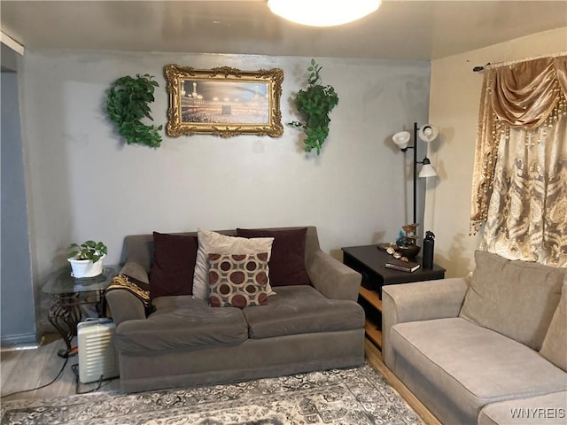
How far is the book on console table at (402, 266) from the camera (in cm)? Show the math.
Edge pixels: (386, 262), (418, 269)
True span ~ 24.2 cm
Apparent span = sqrt((418 - 386)**2 + (269 - 262)**2) = 33 px
Focal length ~ 430 px
Distance = focal length * true span / apparent span = 430 * 24.2 / 33 = 315.3 cm
